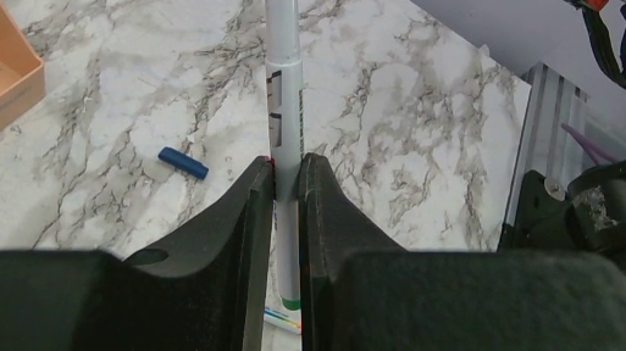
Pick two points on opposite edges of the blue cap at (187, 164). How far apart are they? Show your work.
Actual size ≈ 4.1 cm
Edges: (160, 151), (206, 174)
Apparent size = sqrt((206 - 160)^2 + (174 - 151)^2) = 51 px
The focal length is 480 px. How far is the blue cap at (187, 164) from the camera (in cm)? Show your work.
Depth = focal length * actual size / apparent size = 480 * 4.1 / 51 = 38.6 cm
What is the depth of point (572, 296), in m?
0.032
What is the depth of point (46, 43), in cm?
41.1
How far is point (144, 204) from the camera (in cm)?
37.0
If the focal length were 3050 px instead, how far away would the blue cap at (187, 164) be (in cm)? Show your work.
Depth = focal length * actual size / apparent size = 3050 * 4.1 / 51 = 245.2 cm
